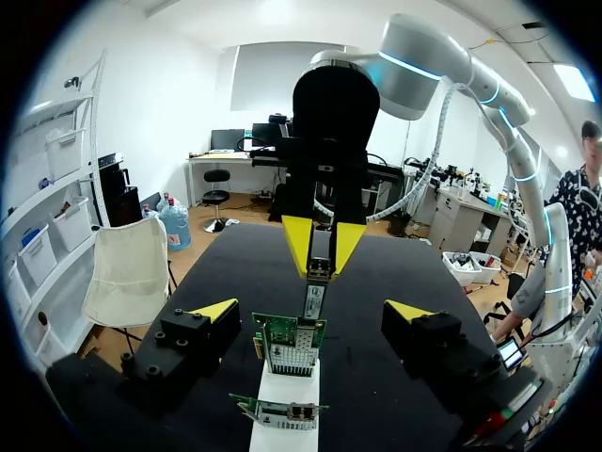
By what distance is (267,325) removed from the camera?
0.159 meters

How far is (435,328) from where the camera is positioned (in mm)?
63

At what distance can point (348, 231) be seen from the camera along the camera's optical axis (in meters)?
0.151

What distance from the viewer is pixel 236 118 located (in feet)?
8.441

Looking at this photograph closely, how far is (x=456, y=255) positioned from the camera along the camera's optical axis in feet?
5.158

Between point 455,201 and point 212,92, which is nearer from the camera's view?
point 455,201

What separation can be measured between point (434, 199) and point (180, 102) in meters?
3.392

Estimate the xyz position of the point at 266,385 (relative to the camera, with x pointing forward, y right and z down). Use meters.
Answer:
(0.197, -0.057, 0.204)

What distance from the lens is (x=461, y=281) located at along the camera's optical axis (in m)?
1.417

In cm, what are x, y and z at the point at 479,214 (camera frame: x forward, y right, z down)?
(141.9, 166.8, -16.0)

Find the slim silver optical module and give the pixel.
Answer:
(317, 273)

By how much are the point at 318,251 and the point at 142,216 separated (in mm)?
1743

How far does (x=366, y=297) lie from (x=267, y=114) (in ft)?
9.657

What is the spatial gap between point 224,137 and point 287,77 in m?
1.330

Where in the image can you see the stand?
(284, 400)

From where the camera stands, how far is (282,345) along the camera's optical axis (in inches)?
6.73

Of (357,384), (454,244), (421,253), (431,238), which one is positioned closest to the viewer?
(357,384)

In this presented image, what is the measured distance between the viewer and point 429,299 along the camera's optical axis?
1.220 feet

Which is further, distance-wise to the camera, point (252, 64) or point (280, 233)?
point (252, 64)
